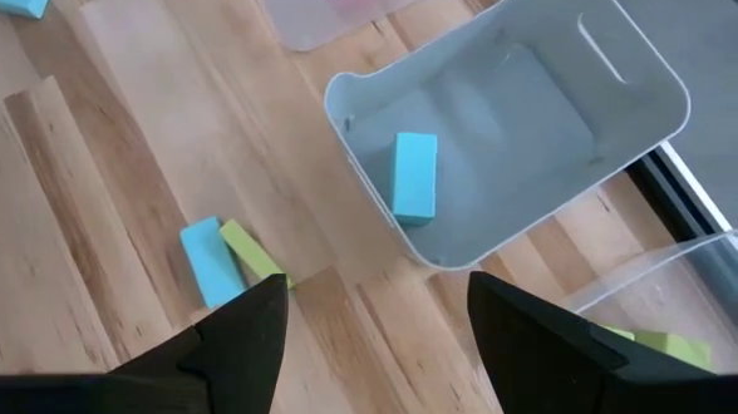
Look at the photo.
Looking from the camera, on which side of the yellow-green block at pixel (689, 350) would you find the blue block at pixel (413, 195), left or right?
left
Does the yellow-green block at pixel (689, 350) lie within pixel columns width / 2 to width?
yes
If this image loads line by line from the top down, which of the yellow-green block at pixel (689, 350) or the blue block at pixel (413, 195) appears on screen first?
the blue block
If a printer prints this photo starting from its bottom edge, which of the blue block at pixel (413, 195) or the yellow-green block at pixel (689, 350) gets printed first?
the yellow-green block
